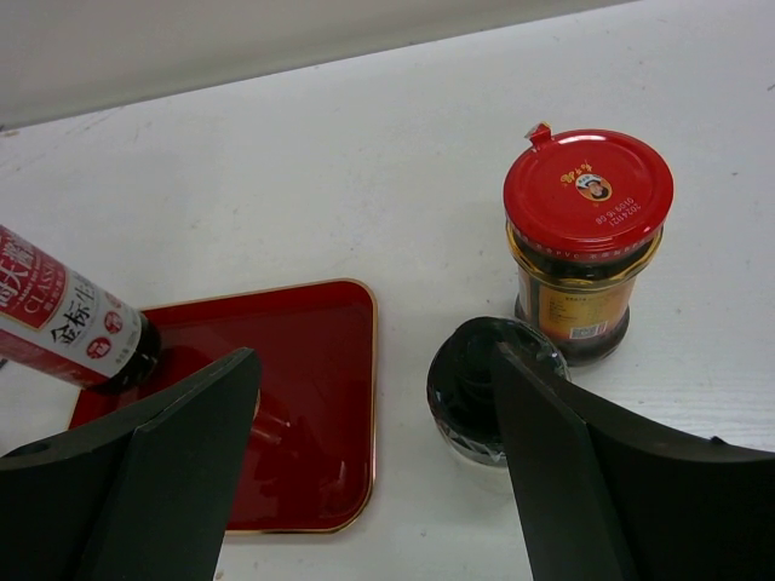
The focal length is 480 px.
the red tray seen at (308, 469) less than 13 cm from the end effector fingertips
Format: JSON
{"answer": false}
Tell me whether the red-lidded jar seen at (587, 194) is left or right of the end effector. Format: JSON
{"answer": "right"}
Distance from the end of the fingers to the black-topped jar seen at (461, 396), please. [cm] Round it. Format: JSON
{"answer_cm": 5}
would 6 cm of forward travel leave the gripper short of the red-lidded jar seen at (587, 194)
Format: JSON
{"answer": true}
